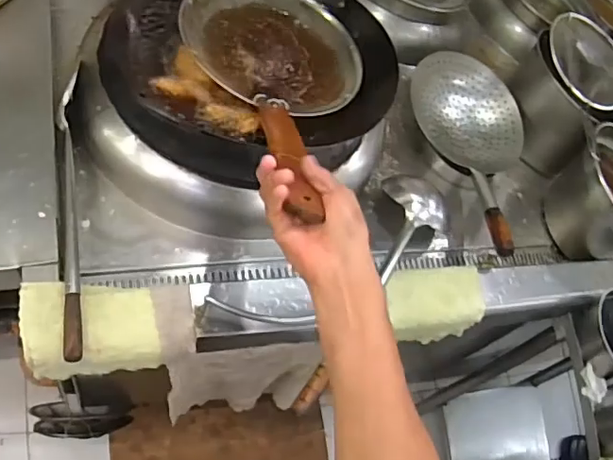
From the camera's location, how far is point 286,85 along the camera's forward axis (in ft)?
2.98

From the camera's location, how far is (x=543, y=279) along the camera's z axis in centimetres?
102.7

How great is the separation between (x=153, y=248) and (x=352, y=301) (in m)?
0.48

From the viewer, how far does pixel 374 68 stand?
0.92 meters

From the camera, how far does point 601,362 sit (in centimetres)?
97.3

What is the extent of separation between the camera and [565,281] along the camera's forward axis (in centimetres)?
104.0

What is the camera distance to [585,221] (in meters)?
1.09

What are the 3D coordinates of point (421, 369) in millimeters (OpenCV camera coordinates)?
(372, 404, 1733)

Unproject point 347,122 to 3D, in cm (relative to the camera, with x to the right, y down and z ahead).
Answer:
(6.8, -15.8, 86.1)

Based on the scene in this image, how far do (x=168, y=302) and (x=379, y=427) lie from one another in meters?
0.42

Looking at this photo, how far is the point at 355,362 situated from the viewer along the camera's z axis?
18.68 inches

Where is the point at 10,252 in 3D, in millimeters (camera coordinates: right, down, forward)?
(-413, 27, 739)

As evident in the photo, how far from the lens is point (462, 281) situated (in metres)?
0.94

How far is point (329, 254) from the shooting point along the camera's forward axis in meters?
0.51
